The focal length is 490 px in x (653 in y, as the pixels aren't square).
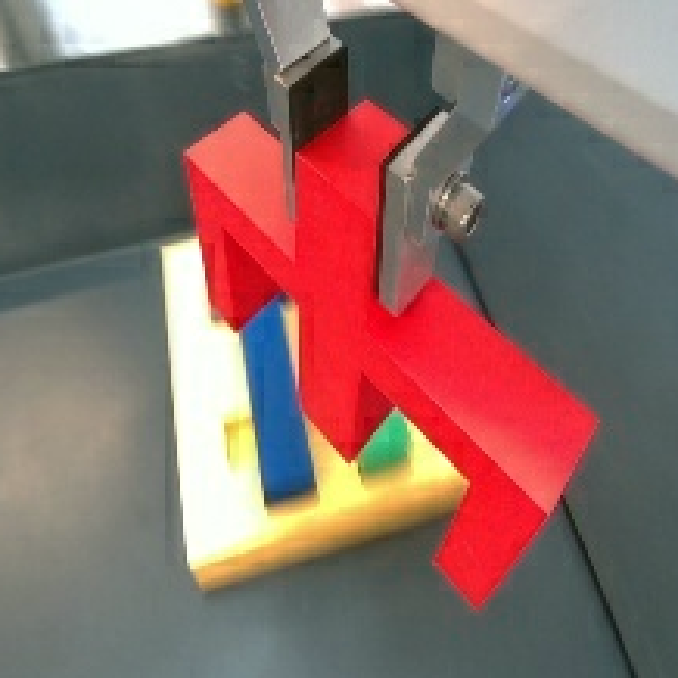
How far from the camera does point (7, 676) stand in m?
0.34

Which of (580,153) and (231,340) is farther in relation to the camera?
(580,153)

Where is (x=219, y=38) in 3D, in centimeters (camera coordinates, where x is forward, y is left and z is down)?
(44.9, 11.2, -21.0)

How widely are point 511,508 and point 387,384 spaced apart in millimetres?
45

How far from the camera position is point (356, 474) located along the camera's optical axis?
36.7 cm

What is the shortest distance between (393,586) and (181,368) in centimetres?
21.8

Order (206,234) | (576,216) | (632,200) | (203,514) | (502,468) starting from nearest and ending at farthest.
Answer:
1. (502,468)
2. (206,234)
3. (203,514)
4. (632,200)
5. (576,216)

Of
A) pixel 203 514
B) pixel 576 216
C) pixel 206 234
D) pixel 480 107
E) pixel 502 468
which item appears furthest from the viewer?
pixel 576 216

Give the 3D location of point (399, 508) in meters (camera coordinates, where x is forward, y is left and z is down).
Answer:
(0.379, -0.047, 0.099)

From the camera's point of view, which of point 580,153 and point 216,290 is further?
point 580,153

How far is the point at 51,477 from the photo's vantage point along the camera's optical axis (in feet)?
1.35

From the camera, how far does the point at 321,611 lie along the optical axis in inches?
14.76

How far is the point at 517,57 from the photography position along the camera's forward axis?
0.238 feet

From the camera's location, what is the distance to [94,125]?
45.6 centimetres

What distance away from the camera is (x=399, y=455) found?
0.35 m

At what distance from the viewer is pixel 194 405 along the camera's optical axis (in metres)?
0.39

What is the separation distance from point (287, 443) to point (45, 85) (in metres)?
0.33

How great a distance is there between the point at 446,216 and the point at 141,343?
1.385 ft

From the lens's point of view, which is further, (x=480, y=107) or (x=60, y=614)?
(x=60, y=614)

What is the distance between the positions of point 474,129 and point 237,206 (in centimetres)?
9.3

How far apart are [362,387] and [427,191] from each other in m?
0.07

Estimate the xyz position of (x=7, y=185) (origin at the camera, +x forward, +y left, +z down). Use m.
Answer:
(0.461, 0.321, -0.112)

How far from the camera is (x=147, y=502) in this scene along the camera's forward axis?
0.41m
